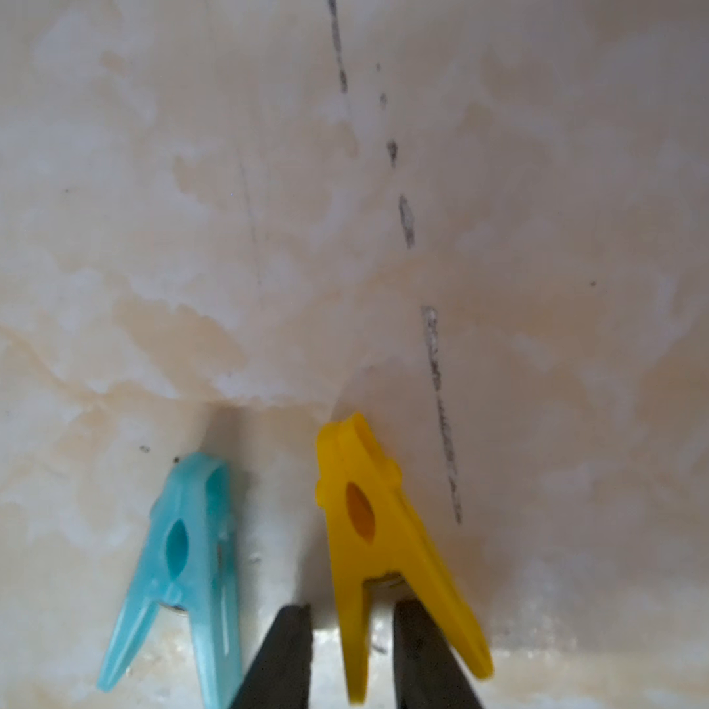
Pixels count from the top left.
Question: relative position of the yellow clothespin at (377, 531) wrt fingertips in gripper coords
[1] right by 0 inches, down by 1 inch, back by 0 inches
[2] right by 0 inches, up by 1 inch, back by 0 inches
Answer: 2

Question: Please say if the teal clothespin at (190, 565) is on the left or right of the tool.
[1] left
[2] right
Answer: 1

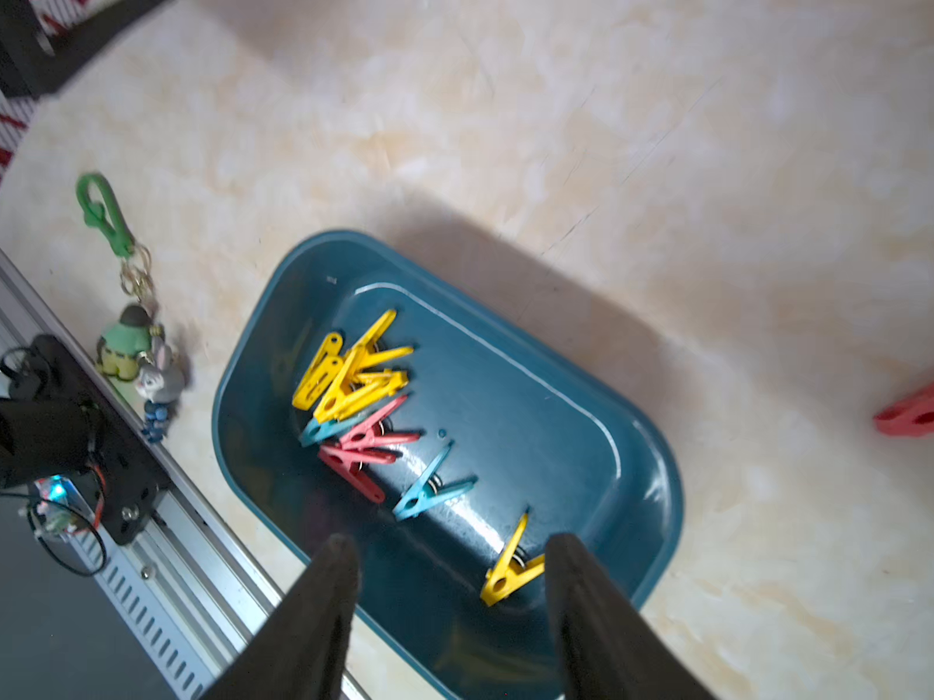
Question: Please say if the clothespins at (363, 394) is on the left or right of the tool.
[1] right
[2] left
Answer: 2

